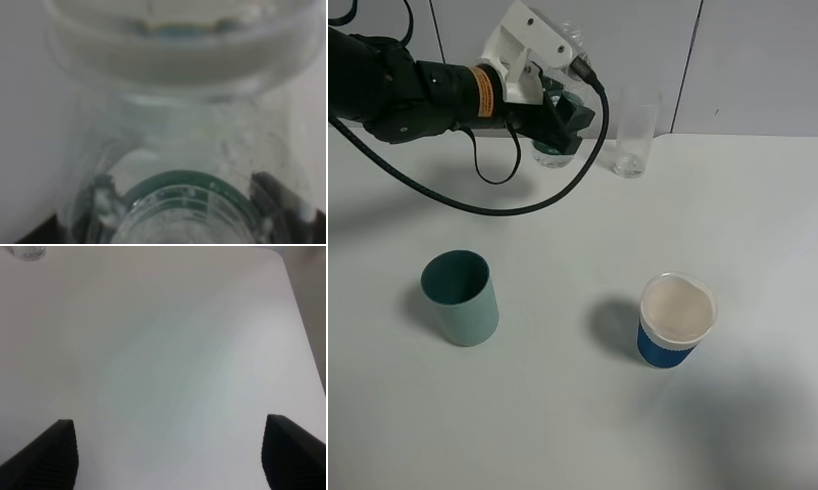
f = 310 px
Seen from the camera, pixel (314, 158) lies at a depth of 31 centimetres.
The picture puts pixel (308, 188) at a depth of 29 centimetres.
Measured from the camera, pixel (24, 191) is 33 centimetres away.
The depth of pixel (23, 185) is 33 centimetres.
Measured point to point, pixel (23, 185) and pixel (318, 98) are 33 centimetres apart.
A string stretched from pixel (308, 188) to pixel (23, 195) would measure 28 centimetres.
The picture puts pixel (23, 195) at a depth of 33 centimetres.
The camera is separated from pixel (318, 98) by 34 centimetres.
